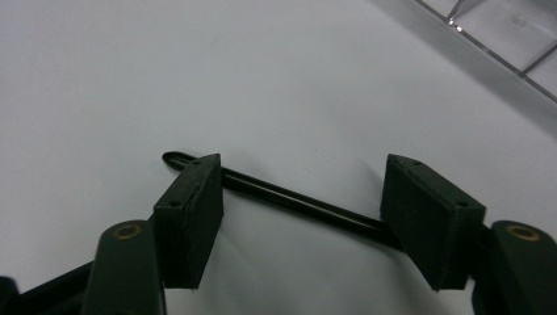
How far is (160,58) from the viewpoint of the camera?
0.13 metres

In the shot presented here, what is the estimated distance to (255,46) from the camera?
0.14m

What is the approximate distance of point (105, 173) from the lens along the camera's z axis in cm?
11.1

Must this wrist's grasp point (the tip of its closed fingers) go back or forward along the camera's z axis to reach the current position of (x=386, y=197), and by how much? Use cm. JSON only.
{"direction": "back", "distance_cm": 2.4}

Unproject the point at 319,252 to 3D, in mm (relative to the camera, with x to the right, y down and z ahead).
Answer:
(15, 33, 100)

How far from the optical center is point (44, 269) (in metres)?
0.10

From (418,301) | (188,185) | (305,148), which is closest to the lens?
(188,185)

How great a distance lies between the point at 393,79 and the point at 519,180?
0.208 feet

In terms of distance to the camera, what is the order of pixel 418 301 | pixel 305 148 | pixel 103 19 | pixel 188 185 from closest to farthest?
pixel 188 185 < pixel 418 301 < pixel 305 148 < pixel 103 19

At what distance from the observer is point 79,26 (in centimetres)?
14.2

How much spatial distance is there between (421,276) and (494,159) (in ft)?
0.19

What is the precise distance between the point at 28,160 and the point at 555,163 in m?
0.21

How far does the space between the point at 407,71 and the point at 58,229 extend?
156 millimetres

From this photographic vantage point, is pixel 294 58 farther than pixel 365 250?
Yes

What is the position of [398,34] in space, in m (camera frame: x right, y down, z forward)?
(0.059, -0.060, 0.139)

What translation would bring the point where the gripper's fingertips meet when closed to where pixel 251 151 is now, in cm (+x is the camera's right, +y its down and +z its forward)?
(-1.9, -0.9, 0.3)

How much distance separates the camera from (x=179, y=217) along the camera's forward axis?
0.06 metres

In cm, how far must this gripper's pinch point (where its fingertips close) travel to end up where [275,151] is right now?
1.3

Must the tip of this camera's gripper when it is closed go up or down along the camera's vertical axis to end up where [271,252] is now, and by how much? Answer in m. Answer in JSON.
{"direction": "down", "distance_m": 0.027}

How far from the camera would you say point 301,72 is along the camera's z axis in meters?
0.13

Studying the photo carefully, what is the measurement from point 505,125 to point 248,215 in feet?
0.37

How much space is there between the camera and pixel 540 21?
0.12 metres

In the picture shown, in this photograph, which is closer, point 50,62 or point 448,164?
point 448,164

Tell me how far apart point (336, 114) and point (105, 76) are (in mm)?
106

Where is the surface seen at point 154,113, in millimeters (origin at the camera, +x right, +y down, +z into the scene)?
(-53, -19, 122)

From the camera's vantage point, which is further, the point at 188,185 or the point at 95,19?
the point at 95,19

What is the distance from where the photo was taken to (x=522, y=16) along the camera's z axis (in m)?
0.12
